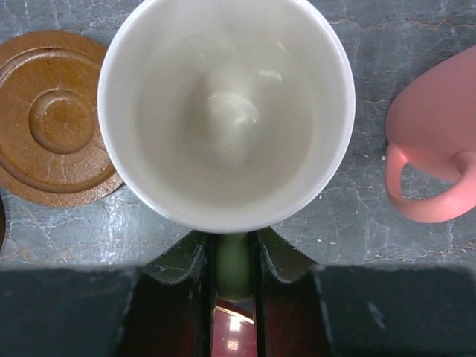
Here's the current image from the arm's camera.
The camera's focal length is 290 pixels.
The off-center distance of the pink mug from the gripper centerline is 0.11 m right.
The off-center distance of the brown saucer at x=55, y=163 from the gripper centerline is 0.11 m left.
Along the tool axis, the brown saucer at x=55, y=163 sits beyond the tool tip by 0.05 m.
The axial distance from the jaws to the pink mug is 0.04 m.
